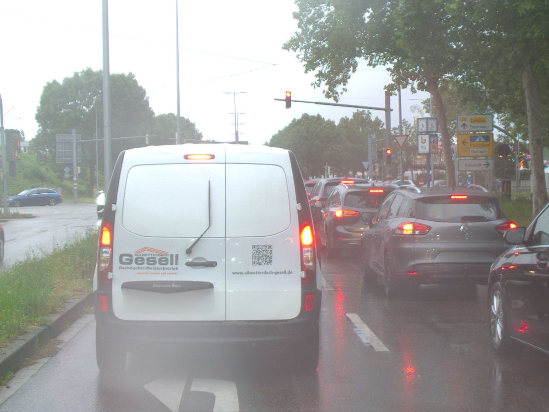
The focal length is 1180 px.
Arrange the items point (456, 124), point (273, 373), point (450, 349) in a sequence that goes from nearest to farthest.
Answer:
1. point (273, 373)
2. point (450, 349)
3. point (456, 124)

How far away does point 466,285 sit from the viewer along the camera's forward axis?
1459cm

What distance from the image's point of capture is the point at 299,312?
8749mm

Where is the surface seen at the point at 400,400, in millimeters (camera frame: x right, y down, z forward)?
(890, 1358, 8305)

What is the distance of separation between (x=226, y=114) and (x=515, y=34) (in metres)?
29.0

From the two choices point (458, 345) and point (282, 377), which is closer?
point (282, 377)

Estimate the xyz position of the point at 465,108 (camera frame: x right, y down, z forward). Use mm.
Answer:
(7601, -3834, 46841)

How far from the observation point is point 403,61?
57.7 m

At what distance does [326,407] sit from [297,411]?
0.77 ft

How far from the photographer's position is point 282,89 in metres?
8.69

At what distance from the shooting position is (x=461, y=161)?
46.9 meters

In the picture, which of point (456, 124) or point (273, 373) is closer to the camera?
point (273, 373)

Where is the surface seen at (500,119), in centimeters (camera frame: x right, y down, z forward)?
(896, -339, 4677)

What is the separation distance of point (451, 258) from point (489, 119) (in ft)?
109

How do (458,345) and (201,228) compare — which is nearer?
(201,228)

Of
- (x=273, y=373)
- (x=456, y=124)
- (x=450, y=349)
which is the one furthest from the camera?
(x=456, y=124)

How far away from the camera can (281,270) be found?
343 inches

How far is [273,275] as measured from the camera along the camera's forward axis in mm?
8692

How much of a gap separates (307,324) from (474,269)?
6187 mm

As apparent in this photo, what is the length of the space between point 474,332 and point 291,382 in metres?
6.40

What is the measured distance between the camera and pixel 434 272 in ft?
48.0

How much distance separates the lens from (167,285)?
28.6ft

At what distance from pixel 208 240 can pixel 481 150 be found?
128 ft
